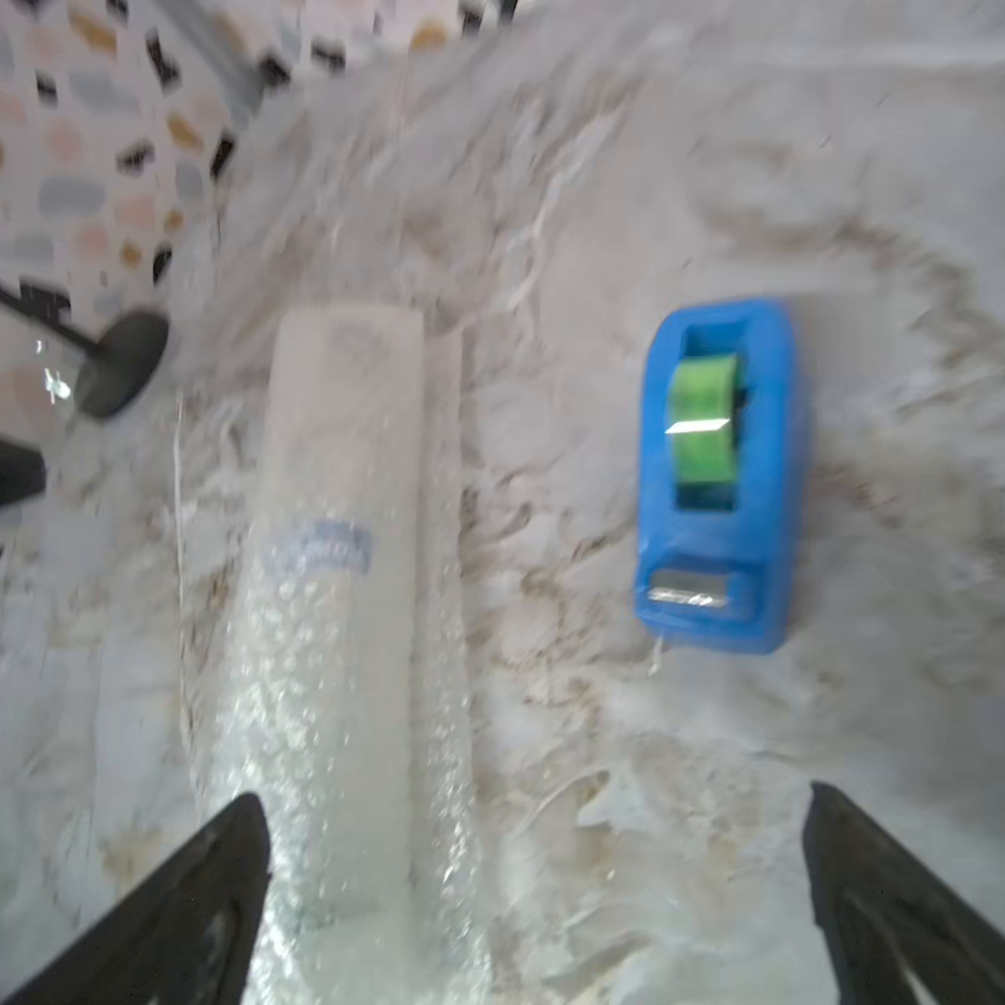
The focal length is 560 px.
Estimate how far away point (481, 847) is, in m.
0.230
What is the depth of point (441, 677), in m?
0.267
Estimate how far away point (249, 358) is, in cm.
45.2
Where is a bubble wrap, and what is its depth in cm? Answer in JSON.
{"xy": [327, 724], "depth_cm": 21.4}
